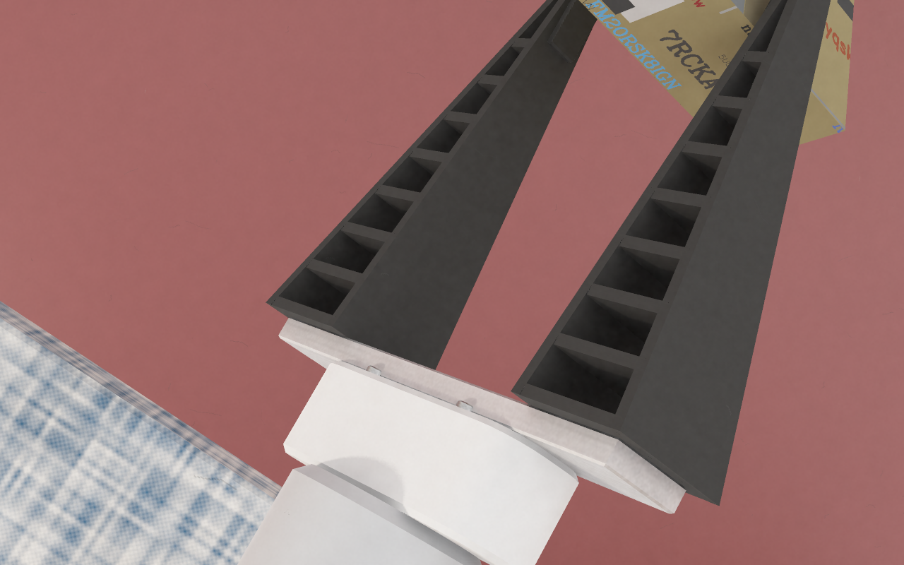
### Compute the depth of the surface at column 770, row 41 in camera coordinates. (Unit: millimeters) Don't use digits.
three hundred nine millimetres

### How far does the surface at column 174, row 384 lie from the point of view of this shot? (Unit: millimeters) Don't use digits.
one thousand one hundred seventy-four millimetres

### What's the distance from my viewpoint to the surface at column 307, row 247? (Unit: millimeters) Don't use digits.
one thousand one hundred seventy-three millimetres

### Depth of the surface at column 443, row 102 from the viewer? (Unit: millimeters) Don't use digits.
one thousand one hundred seventy-one millimetres

### How much distance separates the camera from the surface at column 334, row 223? (Unit: millimeters) Don't use digits.
one thousand one hundred seventy-two millimetres

### please estimate depth for the surface at column 881, row 42
(Unit: millimeters) Don't use digits.
one thousand one hundred seventy millimetres

### How far off is the surface at column 674, row 104 from whoever took this picture? (Unit: millimeters) Don't use digits.
one thousand one hundred seventy-one millimetres

